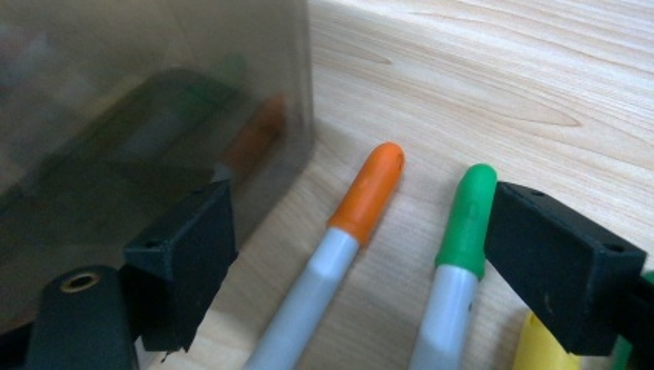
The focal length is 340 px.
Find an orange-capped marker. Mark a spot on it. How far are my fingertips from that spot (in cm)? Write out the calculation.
Where the fingertips would meet: pixel (353, 204), depth ~ 11.2 cm
Orange-capped marker: pixel (370, 191), depth ~ 13.5 cm
Forward = object depth - fingertip depth = 13.5 - 11.2 = 2.3 cm
Right of the fingertips ~ 0.9 cm
Down from the fingertips ~ -0.4 cm
Straight-line distance = sqrt(forward**2 + right**2 + down**2) = sqrt(2.3**2 + 0.9**2 + (-0.4)**2) = 2.5 cm
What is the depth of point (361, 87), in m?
0.18
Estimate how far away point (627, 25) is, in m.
0.19
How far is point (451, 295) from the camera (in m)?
0.11
